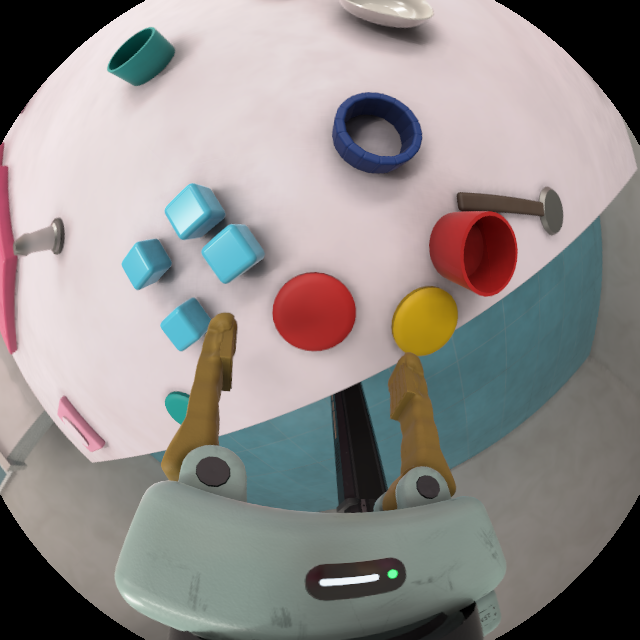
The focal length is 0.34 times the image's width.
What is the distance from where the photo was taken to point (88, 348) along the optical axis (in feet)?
0.683

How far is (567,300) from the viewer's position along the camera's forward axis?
3.549ft

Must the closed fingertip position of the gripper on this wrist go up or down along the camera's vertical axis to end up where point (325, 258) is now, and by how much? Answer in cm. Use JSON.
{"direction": "up", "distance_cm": 7.1}

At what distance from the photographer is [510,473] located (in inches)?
54.19

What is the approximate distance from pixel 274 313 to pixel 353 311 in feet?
0.219

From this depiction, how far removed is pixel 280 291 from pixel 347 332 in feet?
0.221

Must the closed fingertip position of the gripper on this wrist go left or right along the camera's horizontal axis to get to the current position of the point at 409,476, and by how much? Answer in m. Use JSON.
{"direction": "right", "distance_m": 0.029}

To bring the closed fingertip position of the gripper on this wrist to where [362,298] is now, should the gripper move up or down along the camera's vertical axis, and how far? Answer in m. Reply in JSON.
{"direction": "up", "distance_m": 0.039}

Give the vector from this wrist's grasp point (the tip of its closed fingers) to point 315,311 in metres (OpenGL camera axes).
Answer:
(-0.003, 0.028, -0.048)

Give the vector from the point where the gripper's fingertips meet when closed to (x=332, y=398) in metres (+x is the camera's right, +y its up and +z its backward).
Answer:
(0.045, -0.257, -0.608)

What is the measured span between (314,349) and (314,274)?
6.8 cm

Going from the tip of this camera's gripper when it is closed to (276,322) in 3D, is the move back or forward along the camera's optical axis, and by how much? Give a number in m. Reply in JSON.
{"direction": "forward", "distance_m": 0.052}

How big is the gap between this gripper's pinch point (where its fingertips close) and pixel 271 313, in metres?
0.076

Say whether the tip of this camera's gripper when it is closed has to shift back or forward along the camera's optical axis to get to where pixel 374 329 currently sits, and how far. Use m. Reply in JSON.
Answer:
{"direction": "forward", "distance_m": 0.065}

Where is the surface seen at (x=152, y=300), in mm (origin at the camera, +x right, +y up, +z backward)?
(-175, 20, -183)

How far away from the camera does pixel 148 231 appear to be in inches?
6.10

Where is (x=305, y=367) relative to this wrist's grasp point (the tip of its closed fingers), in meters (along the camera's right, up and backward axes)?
(-0.013, -0.027, -0.081)

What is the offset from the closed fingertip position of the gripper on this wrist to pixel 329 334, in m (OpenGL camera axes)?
(0.009, 0.008, -0.056)

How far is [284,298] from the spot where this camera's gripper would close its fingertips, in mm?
64

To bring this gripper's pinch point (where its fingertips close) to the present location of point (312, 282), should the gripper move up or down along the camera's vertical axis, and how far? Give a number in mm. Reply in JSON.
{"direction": "up", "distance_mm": 50}
